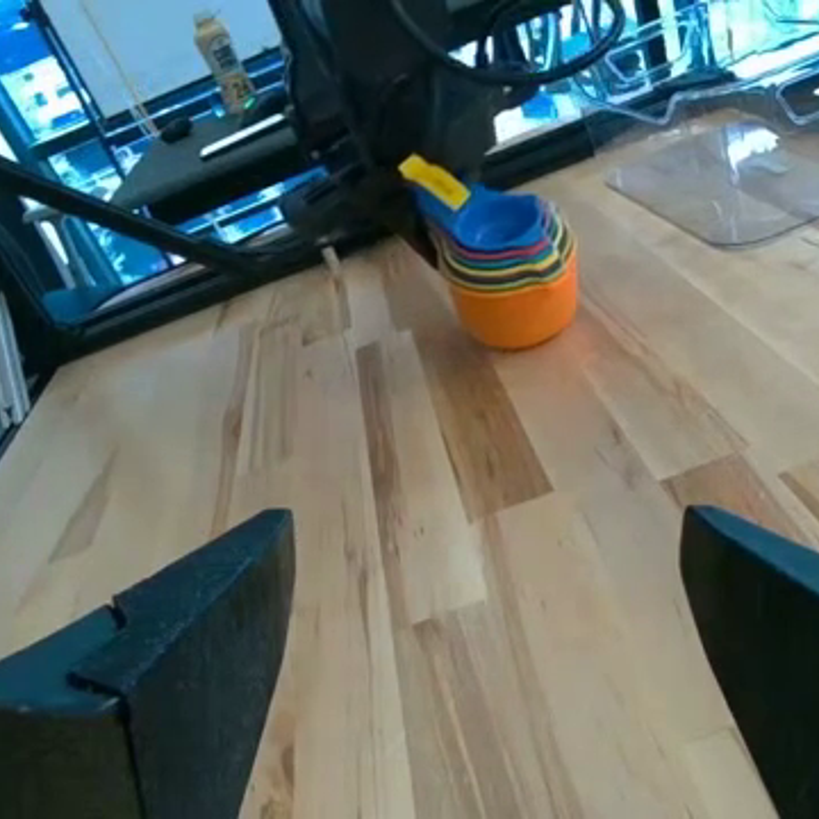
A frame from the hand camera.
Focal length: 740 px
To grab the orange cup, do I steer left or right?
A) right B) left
A) right
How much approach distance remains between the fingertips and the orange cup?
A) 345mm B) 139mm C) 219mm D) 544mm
A) 345mm
